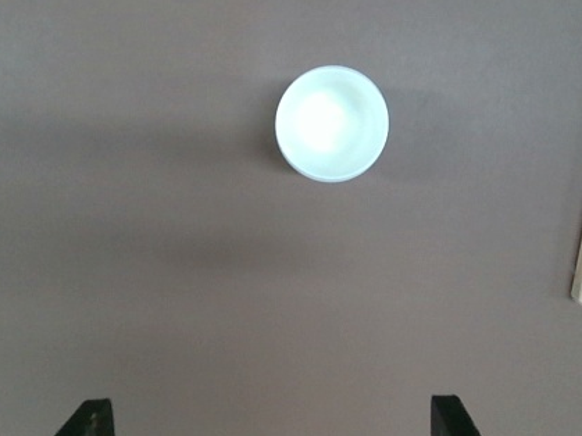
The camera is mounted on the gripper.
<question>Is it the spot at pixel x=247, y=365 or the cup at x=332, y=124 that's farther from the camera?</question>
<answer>spot at pixel x=247, y=365</answer>
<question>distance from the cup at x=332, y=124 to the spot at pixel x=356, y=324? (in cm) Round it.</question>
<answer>18</answer>
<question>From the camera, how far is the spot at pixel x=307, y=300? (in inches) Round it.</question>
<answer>18</answer>
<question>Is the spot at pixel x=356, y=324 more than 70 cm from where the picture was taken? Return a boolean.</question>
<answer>False</answer>
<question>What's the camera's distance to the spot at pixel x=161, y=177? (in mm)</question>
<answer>456</answer>
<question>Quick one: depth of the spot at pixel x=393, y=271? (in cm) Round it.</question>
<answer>46</answer>
